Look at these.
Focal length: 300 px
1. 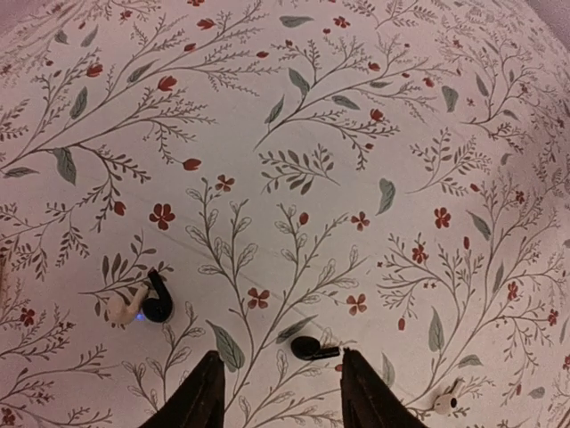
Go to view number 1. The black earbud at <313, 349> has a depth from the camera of 6.6 inches.
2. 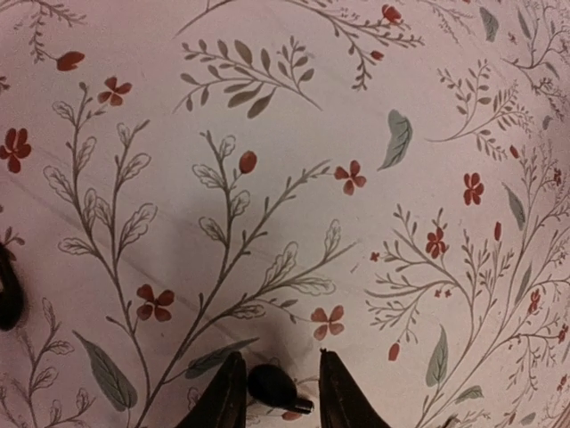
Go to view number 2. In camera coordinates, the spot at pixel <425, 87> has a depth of 4.8 inches.
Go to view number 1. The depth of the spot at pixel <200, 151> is 7.8 inches.
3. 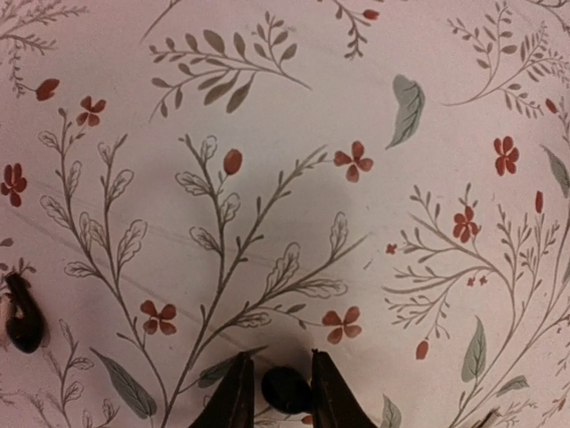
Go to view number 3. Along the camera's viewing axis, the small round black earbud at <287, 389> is 3.6 inches out.
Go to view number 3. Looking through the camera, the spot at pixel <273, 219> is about 3.7 inches away.
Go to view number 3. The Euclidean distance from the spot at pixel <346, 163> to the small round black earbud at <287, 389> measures 3.1 inches.
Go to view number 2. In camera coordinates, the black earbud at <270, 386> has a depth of 3.8 inches.
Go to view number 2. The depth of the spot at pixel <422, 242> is 4.6 inches.
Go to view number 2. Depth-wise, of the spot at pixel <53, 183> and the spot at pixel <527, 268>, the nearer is the spot at pixel <53, 183>.
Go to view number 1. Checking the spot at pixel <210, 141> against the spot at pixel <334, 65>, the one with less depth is the spot at pixel <210, 141>.
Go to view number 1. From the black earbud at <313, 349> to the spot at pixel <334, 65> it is 8.4 inches.
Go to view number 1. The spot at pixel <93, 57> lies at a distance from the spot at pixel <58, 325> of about 8.7 inches.
